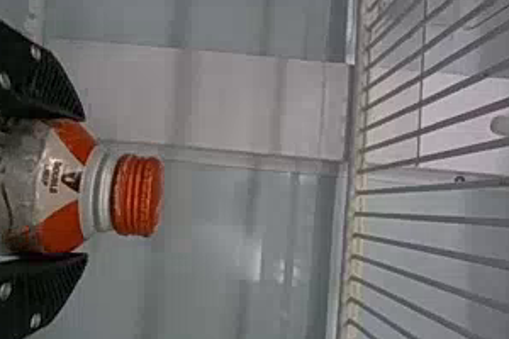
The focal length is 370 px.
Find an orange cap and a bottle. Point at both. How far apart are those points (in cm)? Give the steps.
Orange cap: pixel (136, 192), depth ≈ 15.6 cm
Bottle: pixel (12, 185), depth ≈ 14.0 cm
Offset across the image ≈ 4.5 cm
Depth offset = 15.6 - 14.0 = 1.6 cm
Total distance = √(offset across the image² + depth offset²) = √(4.5² + 1.6²) = 4.8 cm
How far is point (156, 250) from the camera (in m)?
0.31
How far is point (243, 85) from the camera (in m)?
0.31
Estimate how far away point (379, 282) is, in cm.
32.2
